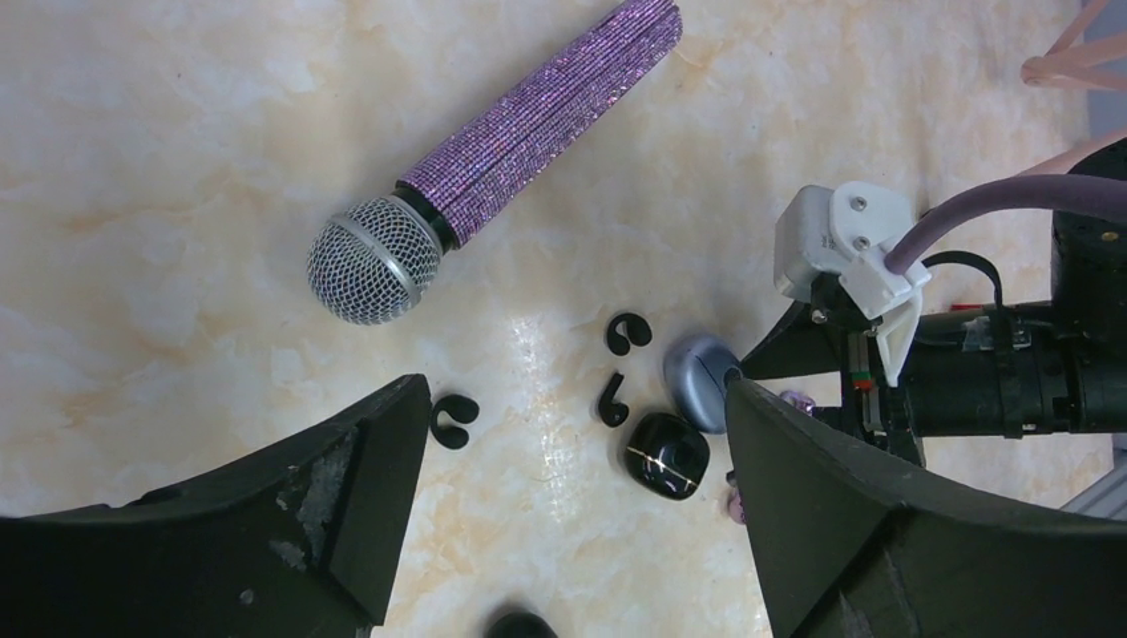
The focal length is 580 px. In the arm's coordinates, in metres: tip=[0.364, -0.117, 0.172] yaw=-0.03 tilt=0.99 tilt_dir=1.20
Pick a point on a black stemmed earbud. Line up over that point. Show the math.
Black stemmed earbud: at (459, 406)
Where the gripper would land: (431, 368)
Error right in the image: about 0.013 m
Error up in the image: about -0.019 m
Image right, in the arm's axes = (cos(yaw), sin(yaw)) = (cos(-0.03), sin(-0.03)) = (1.000, -0.030)
Image up, in the arm's axes = (-sin(yaw), cos(yaw)) = (0.030, 1.000)
Move = error right * image right + error up * image up = 0.013 * (1.000, -0.030) + (-0.019) * (0.030, 1.000) = (0.012, -0.019) m
New position = tip + move = (0.364, -0.117) + (0.012, -0.019) = (0.376, -0.136) m
Length of the move = sqrt(0.012^2 + (-0.019)^2) = 0.022 m
Lined up before moving (within 0.02 m)? 0.022 >= 0.02, so no
